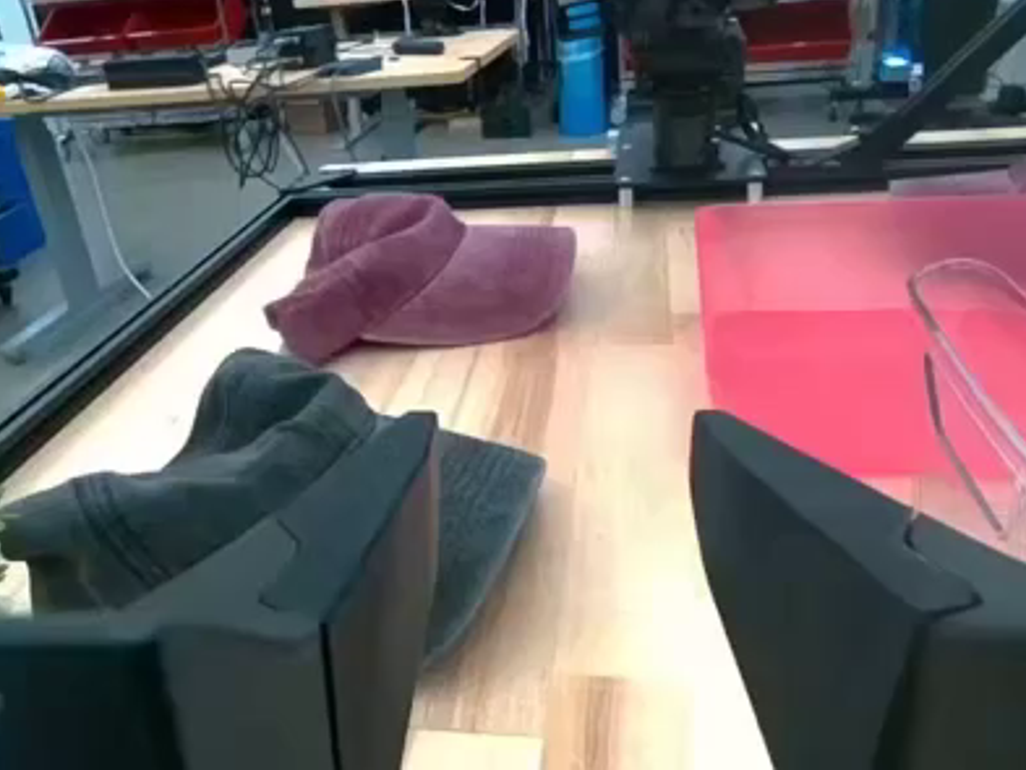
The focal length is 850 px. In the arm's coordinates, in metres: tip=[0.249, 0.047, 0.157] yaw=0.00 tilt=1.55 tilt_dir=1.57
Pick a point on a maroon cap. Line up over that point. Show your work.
Maroon cap: at (424, 277)
Going straight down, the gripper lands: below the picture
Gap right in the picture ≈ -0.063 m
Gap up in the picture ≈ 0.406 m
Picture right, in the arm's axes = (cos(yaw), sin(yaw)) = (cos(0.00), sin(0.00)) = (1.000, 0.000)
Picture up, in the arm's axes = (-sin(yaw), cos(yaw)) = (0.000, 1.000)
Move = gap right × picture right + gap up × picture up = -0.063 × (1.000, 0.000) + 0.406 × (0.000, 1.000) = (-0.063, 0.406) m
Target = tip + move = (0.249, 0.047) + (-0.063, 0.406) = (0.186, 0.453) m
Length of the move = √((-0.063)² + 0.406²) = 0.411 m
Lined up before the move (within 0.02 m)? 0.411 ≥ 0.02, so no
